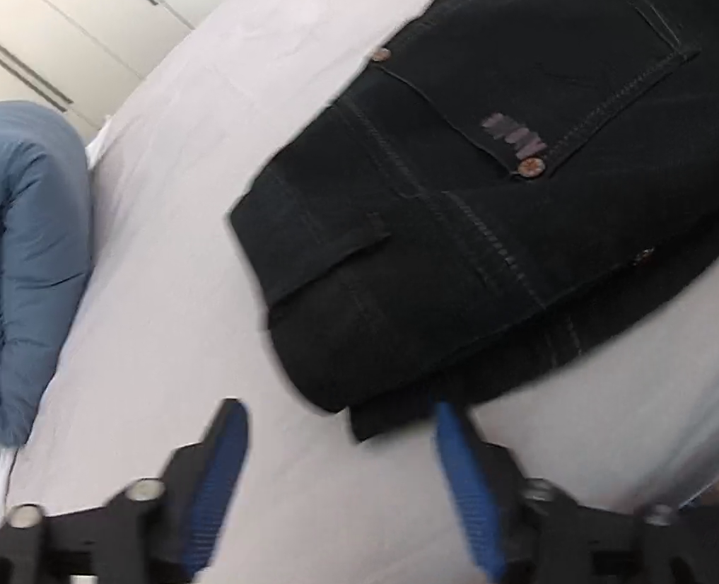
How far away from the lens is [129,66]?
2.066m

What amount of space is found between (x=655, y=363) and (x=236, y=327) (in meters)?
0.233

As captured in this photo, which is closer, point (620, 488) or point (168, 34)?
point (620, 488)

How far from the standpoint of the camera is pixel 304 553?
0.162m

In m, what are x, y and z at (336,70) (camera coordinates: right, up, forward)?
(-0.020, 0.210, 0.378)

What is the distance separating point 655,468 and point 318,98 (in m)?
0.371

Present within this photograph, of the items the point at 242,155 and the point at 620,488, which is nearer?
the point at 620,488

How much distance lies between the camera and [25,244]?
39.6cm

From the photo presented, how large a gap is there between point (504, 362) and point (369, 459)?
0.070 meters

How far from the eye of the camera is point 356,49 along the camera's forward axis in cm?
37.8

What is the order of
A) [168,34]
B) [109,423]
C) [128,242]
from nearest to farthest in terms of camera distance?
[109,423] < [128,242] < [168,34]

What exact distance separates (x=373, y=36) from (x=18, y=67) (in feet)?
8.812

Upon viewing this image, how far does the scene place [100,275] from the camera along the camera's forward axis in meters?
0.495

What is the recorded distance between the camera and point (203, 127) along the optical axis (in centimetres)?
52.1

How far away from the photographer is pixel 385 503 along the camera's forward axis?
0.509ft

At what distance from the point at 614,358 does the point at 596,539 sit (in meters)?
0.077

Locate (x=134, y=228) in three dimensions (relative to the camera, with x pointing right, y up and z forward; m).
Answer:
(-0.283, 0.081, 0.496)

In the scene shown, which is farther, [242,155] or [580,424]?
[242,155]

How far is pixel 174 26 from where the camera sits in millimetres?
2034

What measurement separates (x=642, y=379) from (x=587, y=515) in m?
0.070

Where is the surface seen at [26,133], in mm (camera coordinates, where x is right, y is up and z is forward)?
(-398, 190, 388)

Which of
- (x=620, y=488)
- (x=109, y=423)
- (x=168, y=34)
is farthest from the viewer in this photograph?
(x=168, y=34)

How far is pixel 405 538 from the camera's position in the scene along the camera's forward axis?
0.143 m
